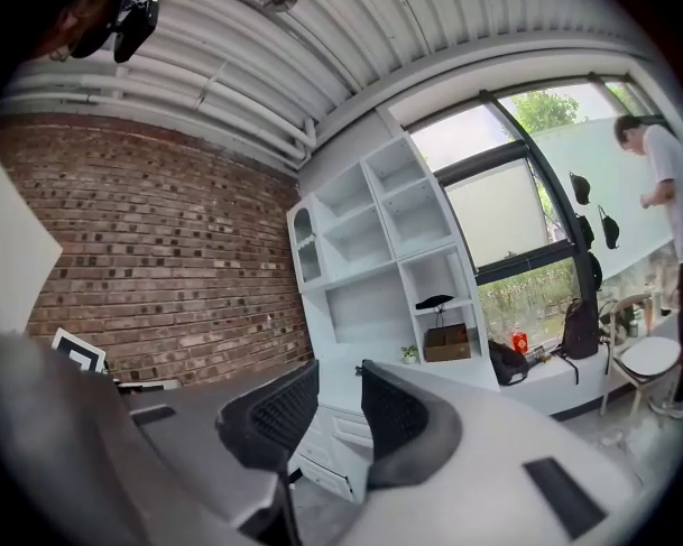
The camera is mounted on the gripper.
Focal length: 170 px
> does pixel <476, 345> exceed 130 cm in distance from the camera
Answer in JSON.
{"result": false}
> 300 cm: is pixel <296, 246> farther than that from the camera? Answer in JSON.
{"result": false}
> Which of pixel <404, 127> and pixel <414, 196> is at the front, depth-wise? Answer in JSON.
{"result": "pixel <414, 196>"}
> Quick one: depth of pixel <339, 122>, in cm? Answer in JSON.
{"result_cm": 125.9}
> Compute the depth of pixel <271, 169> in camera coordinates. Measure in cm. Answer in JSON.
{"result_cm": 139.7}
> Check: pixel <270, 301> nearer than 220 cm to camera? Answer in JSON.
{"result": true}
> Quick check: how far is pixel <414, 196> from pixel <296, 246>, in cm? Answer in JSON.
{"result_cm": 80.1}
